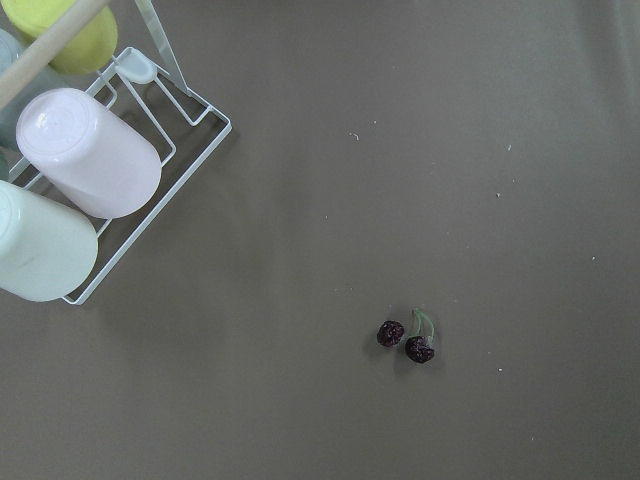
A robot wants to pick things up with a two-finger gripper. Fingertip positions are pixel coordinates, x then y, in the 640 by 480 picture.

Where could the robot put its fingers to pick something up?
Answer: [[415, 373], [420, 325]]

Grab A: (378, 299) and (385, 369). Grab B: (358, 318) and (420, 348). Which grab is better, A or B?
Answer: A

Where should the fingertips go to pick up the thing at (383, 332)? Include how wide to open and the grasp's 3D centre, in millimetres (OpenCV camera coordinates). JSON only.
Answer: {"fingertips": [[387, 357], [389, 310]], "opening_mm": 44, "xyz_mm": [65, 87, 444]}

